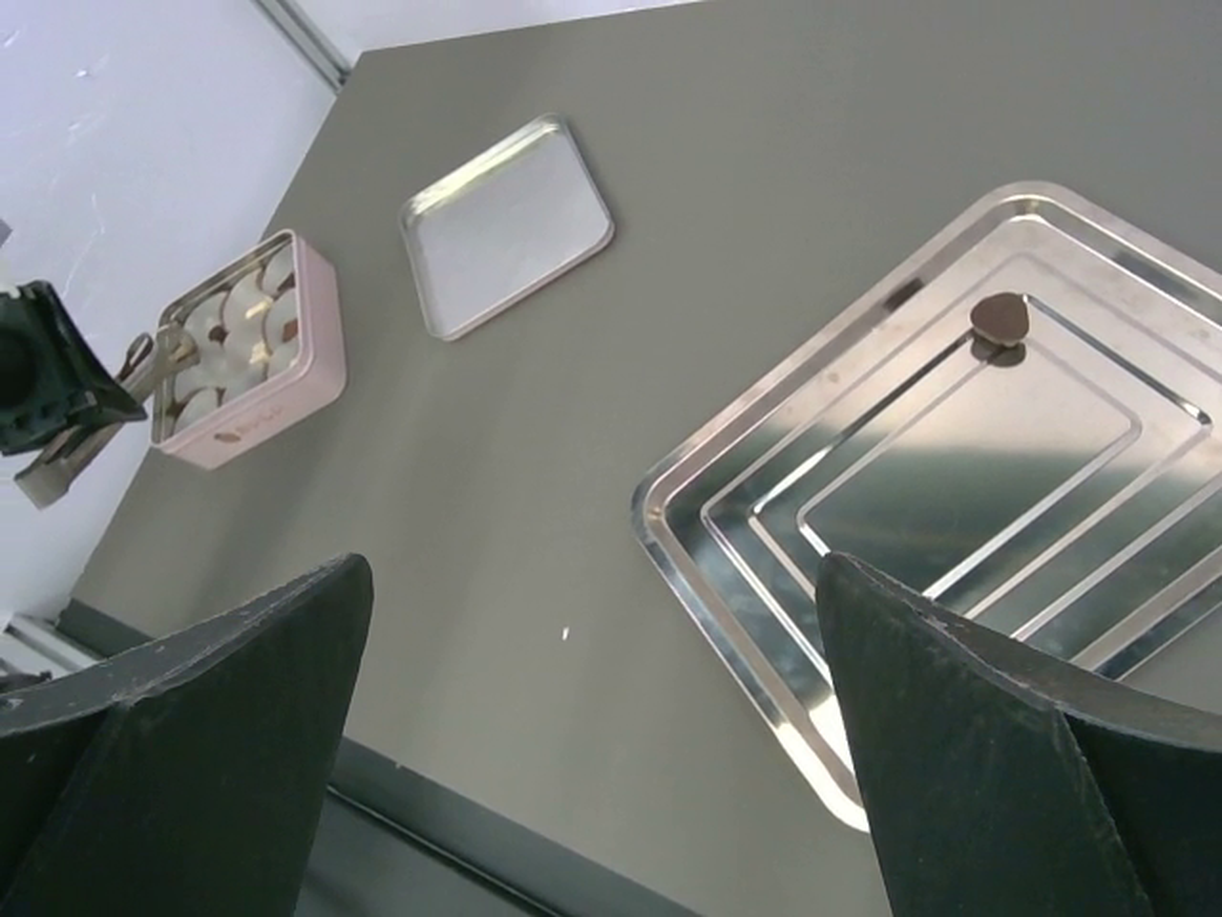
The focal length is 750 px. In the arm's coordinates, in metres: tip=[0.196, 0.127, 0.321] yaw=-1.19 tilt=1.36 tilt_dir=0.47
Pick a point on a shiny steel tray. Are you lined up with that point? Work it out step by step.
Shiny steel tray: at (1033, 486)
Spot straight below the gripper: (826, 740)
Gap right in the image: about 0.131 m
Gap up in the image: about 0.128 m
Image right, in the arm's axes = (cos(yaw), sin(yaw)) = (cos(-1.19), sin(-1.19)) = (0.372, -0.928)
Image up, in the arm's axes = (-sin(yaw), cos(yaw)) = (0.928, 0.372)
Move = gap right * image right + gap up * image up = 0.131 * (0.372, -0.928) + 0.128 * (0.928, 0.372) = (0.168, -0.074) m
Target = tip + move = (0.196, 0.127) + (0.168, -0.074) = (0.364, 0.053) m
Distance to move = sqrt(0.168^2 + (-0.074)^2) = 0.184 m
Lined up (within 0.02 m)? 0.184 >= 0.02, so no
